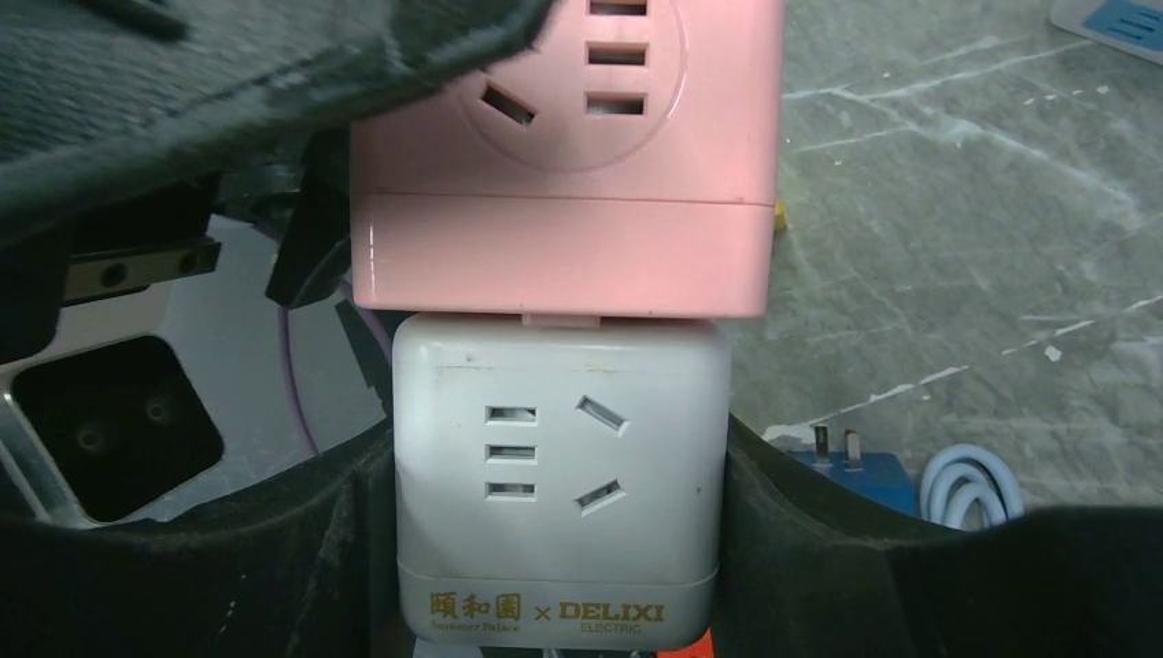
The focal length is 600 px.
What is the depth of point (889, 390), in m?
0.318
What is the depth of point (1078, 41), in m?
0.284
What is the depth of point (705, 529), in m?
0.095
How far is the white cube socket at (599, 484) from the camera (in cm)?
9.8
